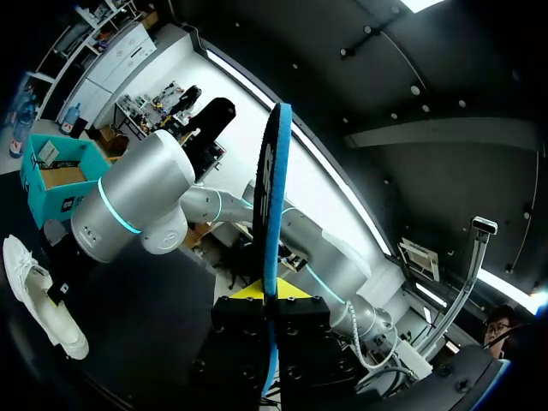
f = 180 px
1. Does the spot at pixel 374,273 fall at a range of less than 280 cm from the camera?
No
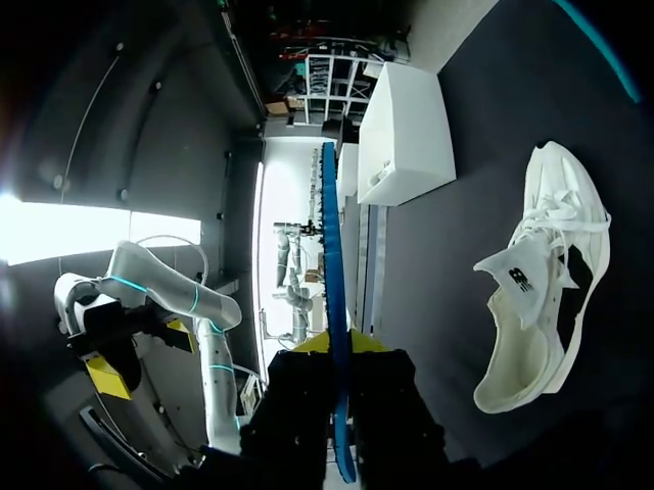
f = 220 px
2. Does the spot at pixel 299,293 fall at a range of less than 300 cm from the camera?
Yes
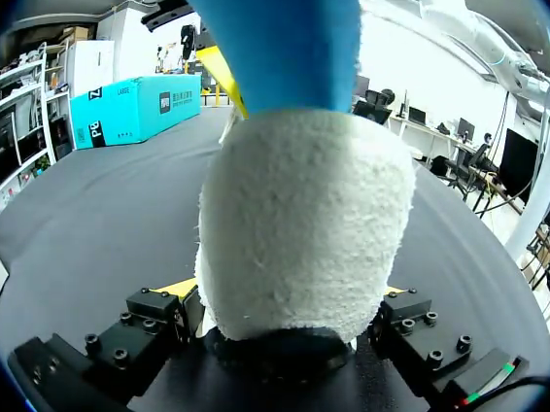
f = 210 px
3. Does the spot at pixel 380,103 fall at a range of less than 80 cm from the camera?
No
